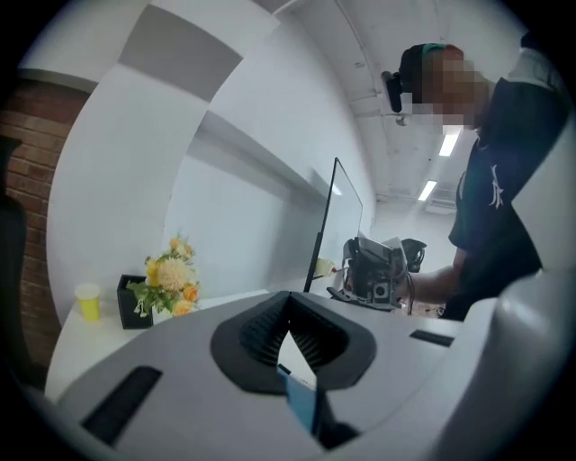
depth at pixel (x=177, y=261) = 0.229 m
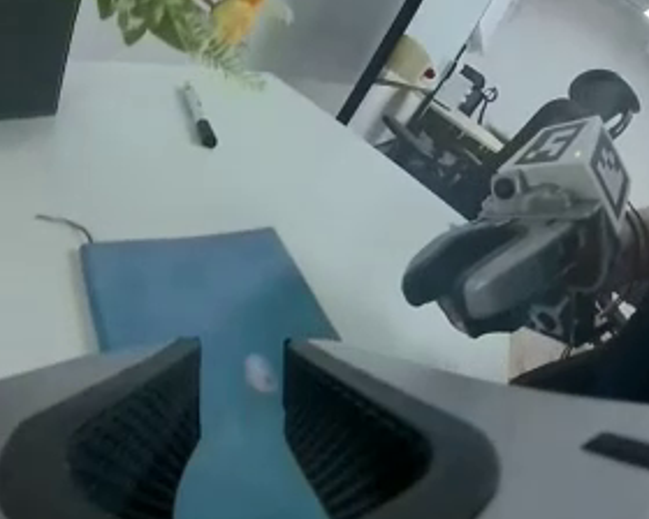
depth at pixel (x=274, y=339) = 0.230 m
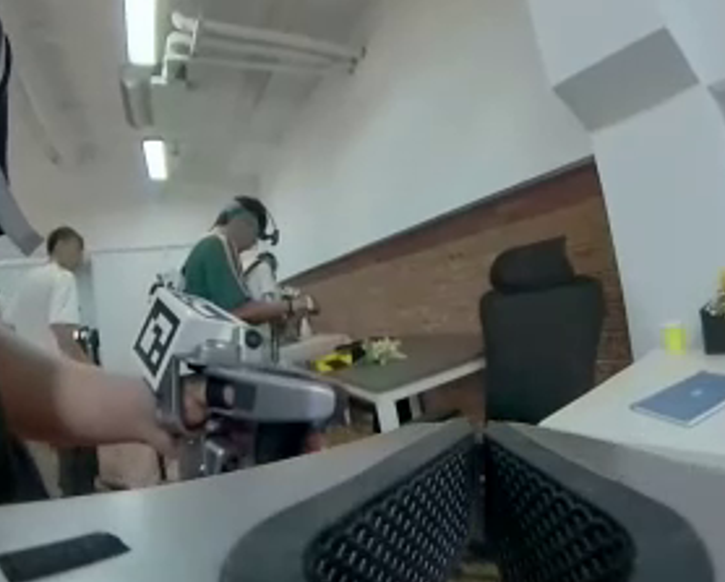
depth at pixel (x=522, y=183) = 1.428 m
